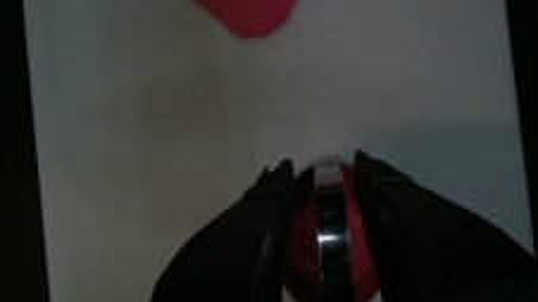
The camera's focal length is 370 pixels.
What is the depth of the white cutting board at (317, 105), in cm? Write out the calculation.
Physical span ≈ 23.6 cm
Edges: (37, 131), (512, 88)
Apparent span = √((512 − 37)² + (131 − 88)²) = 477 px
Distance = focal length × physical span / apparent span = 370 × 23.6 / 477 = 18.3 cm
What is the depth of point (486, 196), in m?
0.18
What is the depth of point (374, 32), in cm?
18.1
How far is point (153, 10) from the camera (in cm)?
18.5
